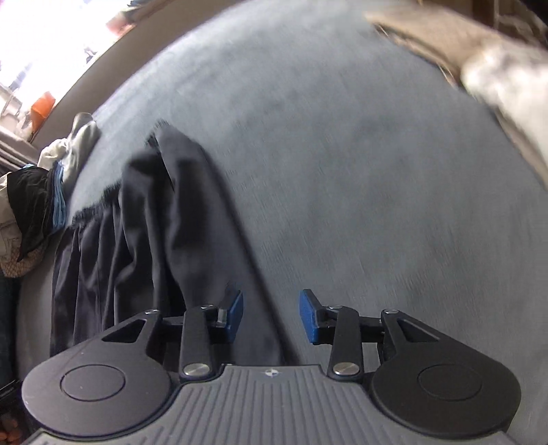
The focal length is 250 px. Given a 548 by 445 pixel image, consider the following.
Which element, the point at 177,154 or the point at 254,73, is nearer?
the point at 177,154

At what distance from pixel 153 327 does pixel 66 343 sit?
0.38m

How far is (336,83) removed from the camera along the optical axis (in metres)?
0.27

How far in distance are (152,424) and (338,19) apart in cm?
56.9

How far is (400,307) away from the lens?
0.17m

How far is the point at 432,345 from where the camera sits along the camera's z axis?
6.0cm

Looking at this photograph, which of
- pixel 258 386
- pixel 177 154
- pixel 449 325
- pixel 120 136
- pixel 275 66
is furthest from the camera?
pixel 120 136

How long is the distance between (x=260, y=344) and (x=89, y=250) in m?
0.28

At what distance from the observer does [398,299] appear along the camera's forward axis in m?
0.17

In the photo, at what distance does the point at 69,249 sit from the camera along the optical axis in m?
0.34

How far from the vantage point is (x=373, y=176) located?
0.691ft

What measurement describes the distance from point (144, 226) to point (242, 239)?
12.0 centimetres

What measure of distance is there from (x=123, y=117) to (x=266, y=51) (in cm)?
37.8

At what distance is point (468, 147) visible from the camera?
0.593 feet

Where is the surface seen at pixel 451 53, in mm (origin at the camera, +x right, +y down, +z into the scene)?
(214, -217, 190)

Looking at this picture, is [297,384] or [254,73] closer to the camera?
[297,384]

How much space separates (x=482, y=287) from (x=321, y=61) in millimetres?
339

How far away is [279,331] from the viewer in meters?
0.19

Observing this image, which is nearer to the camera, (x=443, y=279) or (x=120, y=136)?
(x=443, y=279)

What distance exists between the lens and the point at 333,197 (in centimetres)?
21.8

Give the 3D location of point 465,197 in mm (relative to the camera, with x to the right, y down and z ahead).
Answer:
(163, -32, 170)

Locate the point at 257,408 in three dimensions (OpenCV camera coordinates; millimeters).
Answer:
(-3, 36, 45)

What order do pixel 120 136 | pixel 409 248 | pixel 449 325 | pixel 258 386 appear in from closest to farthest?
pixel 258 386 < pixel 449 325 < pixel 409 248 < pixel 120 136
